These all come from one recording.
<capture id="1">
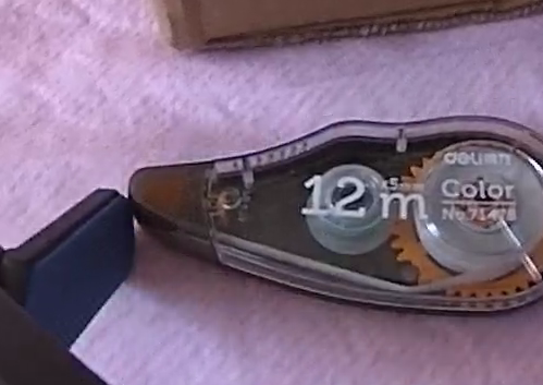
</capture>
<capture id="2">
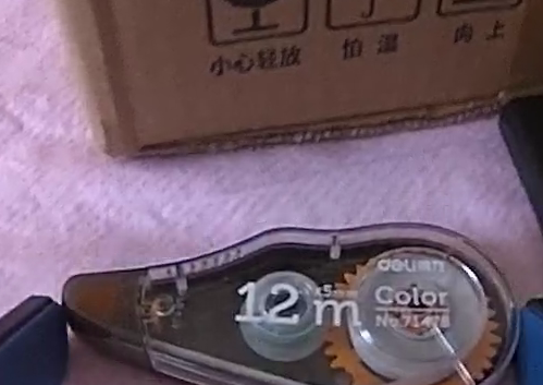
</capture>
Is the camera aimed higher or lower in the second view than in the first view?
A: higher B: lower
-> A
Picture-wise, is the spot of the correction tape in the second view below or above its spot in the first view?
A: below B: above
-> A
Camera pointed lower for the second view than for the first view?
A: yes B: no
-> B
